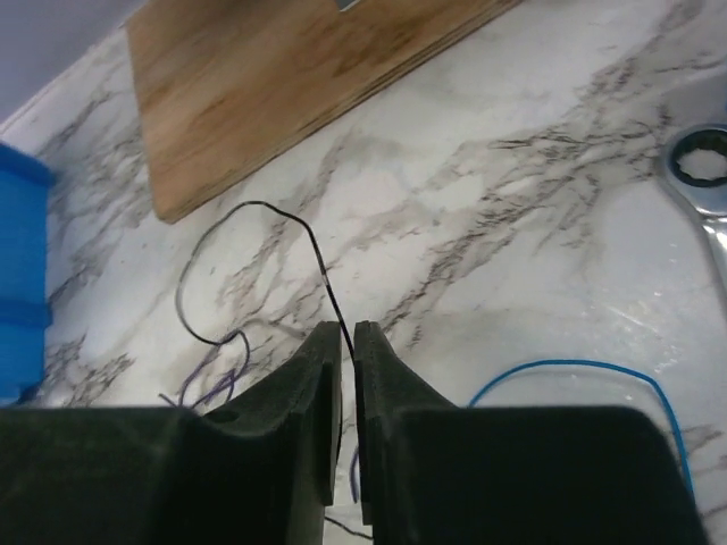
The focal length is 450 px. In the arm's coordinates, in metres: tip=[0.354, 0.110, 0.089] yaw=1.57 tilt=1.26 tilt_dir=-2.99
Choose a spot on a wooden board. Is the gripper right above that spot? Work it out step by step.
Wooden board: at (239, 78)
Where the gripper would land: (422, 364)
Gap right in the picture ≈ -0.113 m
Gap up in the picture ≈ 0.200 m
Picture right, in the arm's axes = (cos(yaw), sin(yaw)) = (cos(1.57), sin(1.57)) = (0.001, 1.000)
Picture up, in the arm's axes = (-sin(yaw), cos(yaw)) = (-1.000, 0.001)
Move = gap right × picture right + gap up × picture up = -0.113 × (0.001, 1.000) + 0.200 × (-1.000, 0.001) = (-0.200, -0.113) m
Target = tip + move = (0.354, 0.110) + (-0.200, -0.113) = (0.154, -0.003) m
Distance to move = √((-0.200)² + (-0.113)²) = 0.230 m
Lined up (within 0.02 m)? 0.230 ≥ 0.02, so no
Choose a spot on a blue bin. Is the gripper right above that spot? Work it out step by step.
Blue bin: at (26, 181)
Where the gripper would land: (422, 364)
Gap right in the picture ≈ -0.330 m
Gap up in the picture ≈ 0.174 m
Picture right, in the arm's axes = (cos(yaw), sin(yaw)) = (cos(1.57), sin(1.57)) = (0.001, 1.000)
Picture up, in the arm's axes = (-sin(yaw), cos(yaw)) = (-1.000, 0.001)
Move = gap right × picture right + gap up × picture up = -0.330 × (0.001, 1.000) + 0.174 × (-1.000, 0.001) = (-0.174, -0.330) m
Target = tip + move = (0.354, 0.110) + (-0.174, -0.330) = (0.180, -0.220) m
Distance to move = √((-0.174)² + (-0.330)²) = 0.373 m
Lined up (within 0.02 m)? 0.373 ≥ 0.02, so no
